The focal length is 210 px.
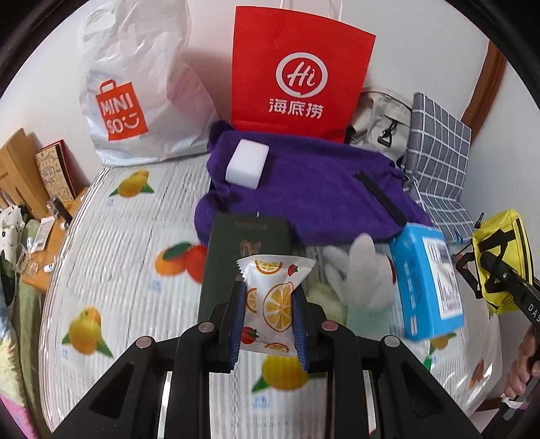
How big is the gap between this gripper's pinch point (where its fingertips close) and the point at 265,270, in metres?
0.02

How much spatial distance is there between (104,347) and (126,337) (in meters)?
0.04

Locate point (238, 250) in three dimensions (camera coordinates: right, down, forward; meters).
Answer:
(-0.025, 0.014, 0.182)

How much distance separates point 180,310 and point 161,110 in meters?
0.26

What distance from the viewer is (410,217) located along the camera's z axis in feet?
0.95

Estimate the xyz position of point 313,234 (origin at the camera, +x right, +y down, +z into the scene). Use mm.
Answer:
(56, 0, 243)

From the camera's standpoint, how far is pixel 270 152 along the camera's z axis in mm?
357

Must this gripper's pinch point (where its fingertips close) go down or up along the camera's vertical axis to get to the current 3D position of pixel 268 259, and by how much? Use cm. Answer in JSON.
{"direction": "up", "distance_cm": 2.0}

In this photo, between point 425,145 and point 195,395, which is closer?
point 195,395

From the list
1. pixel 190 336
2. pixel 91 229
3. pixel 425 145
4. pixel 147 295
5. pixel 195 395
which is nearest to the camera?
pixel 195 395

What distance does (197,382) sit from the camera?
0.05 metres

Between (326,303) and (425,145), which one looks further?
(425,145)

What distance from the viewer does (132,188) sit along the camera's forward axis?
11.23 inches

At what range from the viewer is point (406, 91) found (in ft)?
1.16

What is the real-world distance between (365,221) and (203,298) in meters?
0.26

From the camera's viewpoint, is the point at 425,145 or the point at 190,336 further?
the point at 425,145

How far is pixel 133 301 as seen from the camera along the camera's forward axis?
0.20 m

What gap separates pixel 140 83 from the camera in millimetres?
176

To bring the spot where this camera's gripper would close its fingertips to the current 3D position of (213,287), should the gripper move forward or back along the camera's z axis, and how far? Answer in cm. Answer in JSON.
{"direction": "forward", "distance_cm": 3.1}

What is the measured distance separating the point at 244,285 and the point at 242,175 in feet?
0.68

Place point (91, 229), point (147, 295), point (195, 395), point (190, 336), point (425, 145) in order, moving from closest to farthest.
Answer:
1. point (195, 395)
2. point (190, 336)
3. point (147, 295)
4. point (91, 229)
5. point (425, 145)

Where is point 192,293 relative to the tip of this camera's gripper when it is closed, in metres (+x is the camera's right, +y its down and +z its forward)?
(-0.082, 0.031, 0.085)

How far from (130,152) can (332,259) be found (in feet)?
1.20

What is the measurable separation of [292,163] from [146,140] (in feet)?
0.83

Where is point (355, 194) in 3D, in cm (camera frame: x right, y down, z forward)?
(15.3, -7.0, 33.2)

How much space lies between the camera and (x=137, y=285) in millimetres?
209

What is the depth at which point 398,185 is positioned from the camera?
12.91 inches
